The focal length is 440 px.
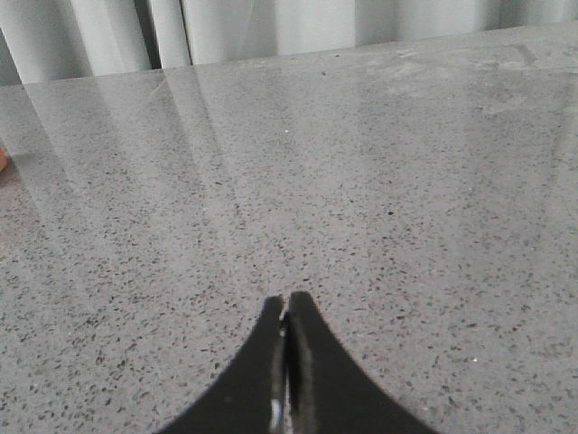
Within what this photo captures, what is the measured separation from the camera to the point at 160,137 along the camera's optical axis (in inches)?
15.84

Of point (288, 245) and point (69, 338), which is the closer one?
point (69, 338)

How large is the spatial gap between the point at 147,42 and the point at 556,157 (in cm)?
53.6

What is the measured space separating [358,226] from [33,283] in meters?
0.181

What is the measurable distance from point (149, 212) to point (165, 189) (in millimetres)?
29

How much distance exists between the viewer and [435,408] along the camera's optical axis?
15.4 centimetres

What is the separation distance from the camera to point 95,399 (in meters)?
0.175

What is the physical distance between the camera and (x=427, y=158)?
308 millimetres

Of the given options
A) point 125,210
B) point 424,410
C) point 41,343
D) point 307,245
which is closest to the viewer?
point 424,410

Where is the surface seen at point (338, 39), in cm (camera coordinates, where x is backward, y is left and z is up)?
(-60.0, -6.2, 22.7)

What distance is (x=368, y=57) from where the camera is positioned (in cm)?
54.3

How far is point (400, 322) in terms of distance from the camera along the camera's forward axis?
18.8 centimetres

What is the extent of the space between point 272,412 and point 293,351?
0.024 m

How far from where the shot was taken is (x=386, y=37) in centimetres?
59.8

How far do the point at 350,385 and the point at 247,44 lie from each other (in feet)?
1.974

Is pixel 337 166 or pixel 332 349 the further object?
pixel 337 166

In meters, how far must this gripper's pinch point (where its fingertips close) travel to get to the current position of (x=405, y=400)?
0.068

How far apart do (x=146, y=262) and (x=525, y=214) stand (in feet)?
0.683

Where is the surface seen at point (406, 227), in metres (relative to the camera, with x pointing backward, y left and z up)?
(-0.244, -0.063, -0.011)

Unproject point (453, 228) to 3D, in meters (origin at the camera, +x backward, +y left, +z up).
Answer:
(-0.239, -0.087, -0.011)

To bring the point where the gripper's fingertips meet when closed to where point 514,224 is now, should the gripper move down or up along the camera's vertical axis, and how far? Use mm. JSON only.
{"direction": "up", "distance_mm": 23}

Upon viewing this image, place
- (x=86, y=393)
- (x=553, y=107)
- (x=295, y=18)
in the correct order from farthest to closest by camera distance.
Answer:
1. (x=295, y=18)
2. (x=553, y=107)
3. (x=86, y=393)

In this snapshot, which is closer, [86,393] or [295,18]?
[86,393]

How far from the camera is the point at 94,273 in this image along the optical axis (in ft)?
0.797

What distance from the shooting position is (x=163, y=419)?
164 mm

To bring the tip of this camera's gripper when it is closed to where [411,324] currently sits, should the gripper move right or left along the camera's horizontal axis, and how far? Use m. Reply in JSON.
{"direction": "right", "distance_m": 0.049}

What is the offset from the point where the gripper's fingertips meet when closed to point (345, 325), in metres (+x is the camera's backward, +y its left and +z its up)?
(-0.073, -0.022, -0.019)
